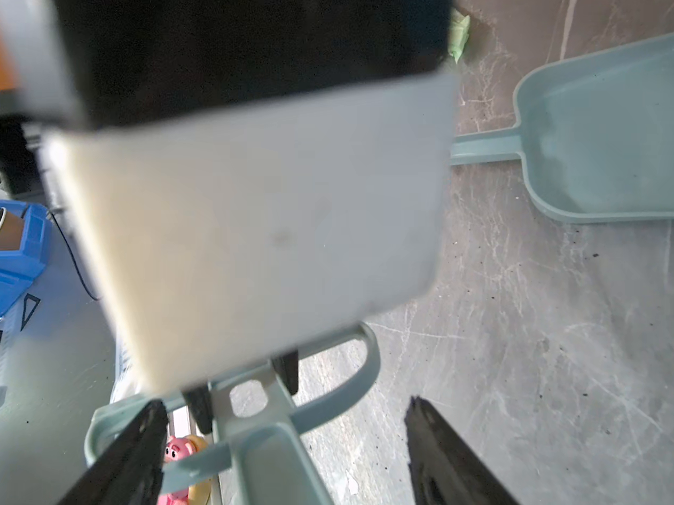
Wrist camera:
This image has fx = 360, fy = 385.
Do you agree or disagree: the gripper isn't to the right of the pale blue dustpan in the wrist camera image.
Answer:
agree
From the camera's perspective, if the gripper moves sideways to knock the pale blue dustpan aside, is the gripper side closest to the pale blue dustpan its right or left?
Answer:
right
